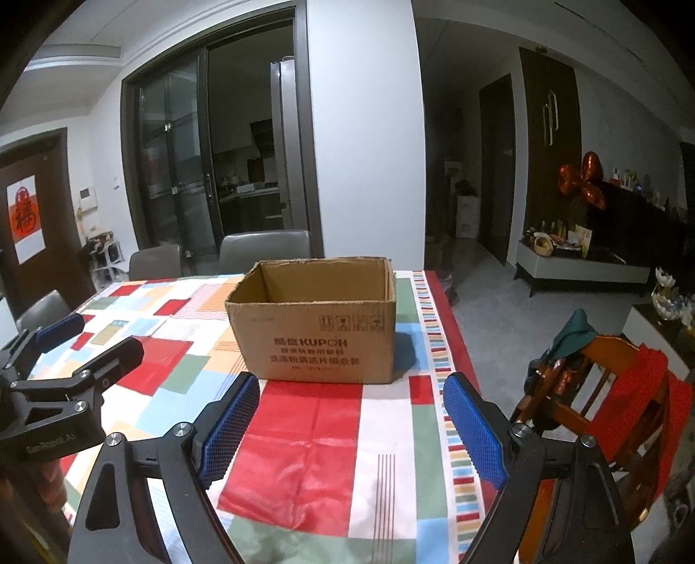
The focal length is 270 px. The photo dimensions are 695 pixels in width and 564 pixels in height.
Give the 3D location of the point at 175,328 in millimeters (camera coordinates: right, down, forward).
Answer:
(-440, 74, 562)

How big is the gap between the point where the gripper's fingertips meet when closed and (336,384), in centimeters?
29.1

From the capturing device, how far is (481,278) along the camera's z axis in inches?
91.03

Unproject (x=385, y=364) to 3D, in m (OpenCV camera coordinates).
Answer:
(0.048, 0.092, 0.370)

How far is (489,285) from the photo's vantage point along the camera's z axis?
219.1 centimetres

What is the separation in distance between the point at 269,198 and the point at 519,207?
3.017 metres

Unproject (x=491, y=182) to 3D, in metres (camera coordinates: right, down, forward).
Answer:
(1.733, -1.447, 2.772)

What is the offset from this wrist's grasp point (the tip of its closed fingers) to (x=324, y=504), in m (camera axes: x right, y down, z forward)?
(-0.032, 0.193, 0.104)

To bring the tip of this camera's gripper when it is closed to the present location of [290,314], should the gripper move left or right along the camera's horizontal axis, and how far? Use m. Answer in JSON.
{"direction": "left", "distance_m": 0.079}

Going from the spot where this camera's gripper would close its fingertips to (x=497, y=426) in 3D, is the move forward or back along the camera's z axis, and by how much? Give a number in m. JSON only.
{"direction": "back", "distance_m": 0.053}

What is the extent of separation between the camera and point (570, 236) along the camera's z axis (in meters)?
1.824

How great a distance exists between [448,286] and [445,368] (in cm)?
148.3

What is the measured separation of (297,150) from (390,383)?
145.2 centimetres

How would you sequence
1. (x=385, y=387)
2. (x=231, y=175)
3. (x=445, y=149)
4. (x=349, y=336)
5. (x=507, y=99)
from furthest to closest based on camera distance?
(x=231, y=175), (x=445, y=149), (x=507, y=99), (x=385, y=387), (x=349, y=336)

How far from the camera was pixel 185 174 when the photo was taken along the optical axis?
1470 mm

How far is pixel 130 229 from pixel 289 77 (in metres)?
1.668

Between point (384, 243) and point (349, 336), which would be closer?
point (349, 336)

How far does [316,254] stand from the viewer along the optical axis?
1592mm

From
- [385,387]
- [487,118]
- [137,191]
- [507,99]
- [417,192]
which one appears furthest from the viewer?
[487,118]

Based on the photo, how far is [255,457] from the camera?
286 mm

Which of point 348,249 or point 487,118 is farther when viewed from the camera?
point 487,118

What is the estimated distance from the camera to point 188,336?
1.746ft

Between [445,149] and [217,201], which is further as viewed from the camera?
[445,149]

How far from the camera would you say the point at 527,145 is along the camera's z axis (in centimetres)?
168.8

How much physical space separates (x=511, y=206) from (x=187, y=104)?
117.72 inches

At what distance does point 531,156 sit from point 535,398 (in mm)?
2294

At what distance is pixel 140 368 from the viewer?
427 millimetres
